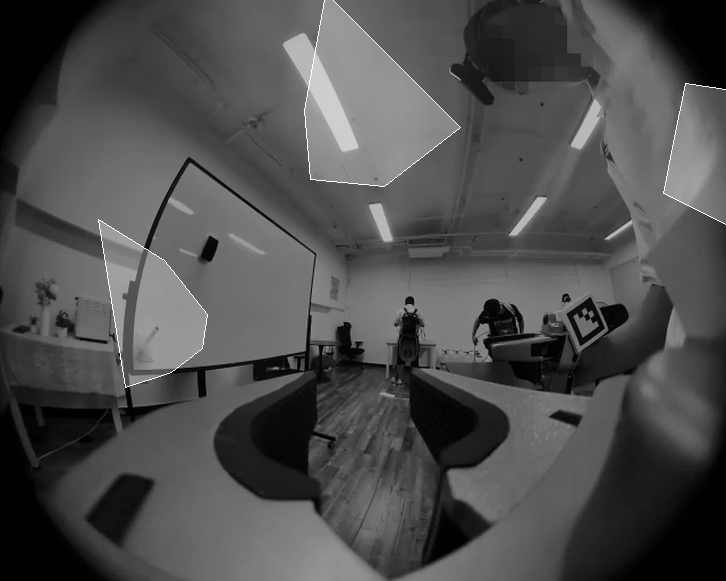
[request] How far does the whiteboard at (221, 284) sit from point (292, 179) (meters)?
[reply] 2.43
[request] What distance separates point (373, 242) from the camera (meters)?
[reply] 4.38
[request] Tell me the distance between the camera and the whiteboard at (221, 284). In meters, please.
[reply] 0.72
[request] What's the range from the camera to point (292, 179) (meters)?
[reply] 2.36
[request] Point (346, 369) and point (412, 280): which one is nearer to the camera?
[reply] point (346, 369)
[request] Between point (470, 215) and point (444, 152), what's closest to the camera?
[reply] point (444, 152)
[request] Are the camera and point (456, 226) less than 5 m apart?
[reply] yes
